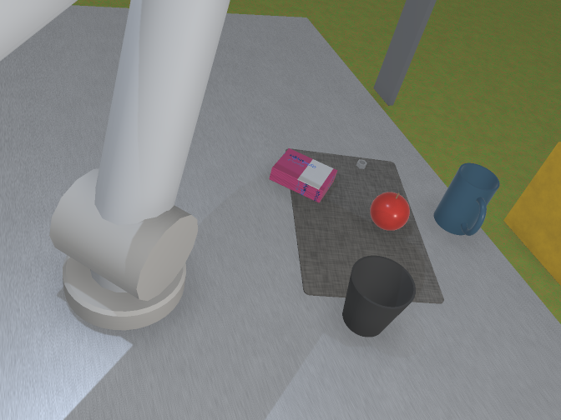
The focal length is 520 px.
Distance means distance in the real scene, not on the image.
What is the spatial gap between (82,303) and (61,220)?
98mm

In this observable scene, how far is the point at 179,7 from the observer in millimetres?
437

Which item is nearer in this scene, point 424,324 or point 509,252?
point 424,324

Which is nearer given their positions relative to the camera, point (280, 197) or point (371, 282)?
point (371, 282)

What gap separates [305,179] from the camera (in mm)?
831

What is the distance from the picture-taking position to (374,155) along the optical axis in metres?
0.972

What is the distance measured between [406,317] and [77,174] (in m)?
0.512

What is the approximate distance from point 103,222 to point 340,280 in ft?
1.097

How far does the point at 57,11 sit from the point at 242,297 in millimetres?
452

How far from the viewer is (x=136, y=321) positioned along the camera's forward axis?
0.597 meters

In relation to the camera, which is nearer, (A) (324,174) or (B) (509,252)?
(A) (324,174)

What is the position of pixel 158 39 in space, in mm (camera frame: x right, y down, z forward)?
(-104, -145, 449)

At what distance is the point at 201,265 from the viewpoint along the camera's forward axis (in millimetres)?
699

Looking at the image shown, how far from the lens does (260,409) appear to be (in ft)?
1.875

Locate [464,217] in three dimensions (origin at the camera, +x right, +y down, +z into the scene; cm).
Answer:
(29.4, 1.3, 82.9)

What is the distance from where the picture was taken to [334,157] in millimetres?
935

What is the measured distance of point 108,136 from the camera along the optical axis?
20.14 inches
